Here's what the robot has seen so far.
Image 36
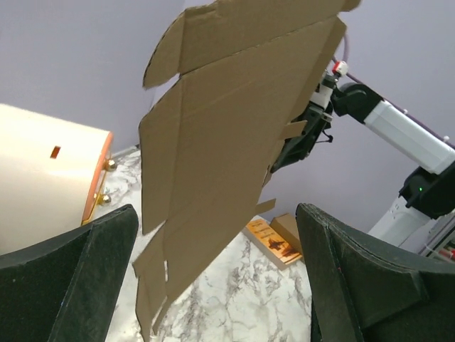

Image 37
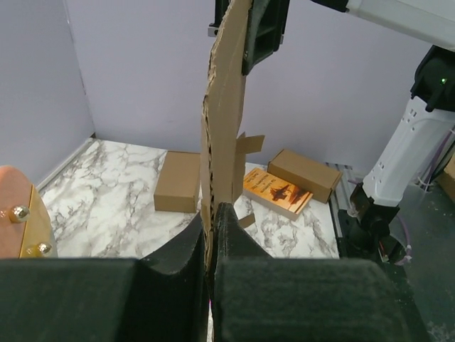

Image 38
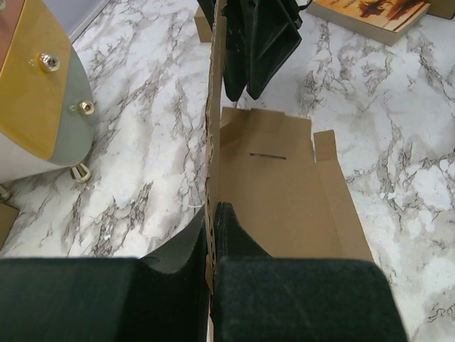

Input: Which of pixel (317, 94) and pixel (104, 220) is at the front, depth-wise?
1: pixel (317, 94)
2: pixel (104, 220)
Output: 2
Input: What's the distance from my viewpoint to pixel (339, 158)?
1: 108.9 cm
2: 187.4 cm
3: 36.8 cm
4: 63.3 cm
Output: 3
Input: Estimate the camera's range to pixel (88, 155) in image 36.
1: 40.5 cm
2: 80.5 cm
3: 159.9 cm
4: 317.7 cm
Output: 1
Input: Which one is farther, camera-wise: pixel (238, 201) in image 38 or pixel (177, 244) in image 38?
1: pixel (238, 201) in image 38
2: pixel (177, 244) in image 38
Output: 1
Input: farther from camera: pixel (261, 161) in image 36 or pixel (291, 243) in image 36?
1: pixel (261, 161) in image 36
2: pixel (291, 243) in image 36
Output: 2
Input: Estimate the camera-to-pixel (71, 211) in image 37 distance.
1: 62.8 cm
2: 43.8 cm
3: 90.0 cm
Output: 1
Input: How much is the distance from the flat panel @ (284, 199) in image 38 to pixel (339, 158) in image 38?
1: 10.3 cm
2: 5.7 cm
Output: 1
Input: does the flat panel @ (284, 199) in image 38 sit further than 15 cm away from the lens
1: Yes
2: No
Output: 1
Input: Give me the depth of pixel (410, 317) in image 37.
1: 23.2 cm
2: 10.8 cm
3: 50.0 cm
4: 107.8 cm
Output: 3
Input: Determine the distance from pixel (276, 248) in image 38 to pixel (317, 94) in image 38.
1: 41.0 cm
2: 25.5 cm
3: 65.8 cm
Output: 2
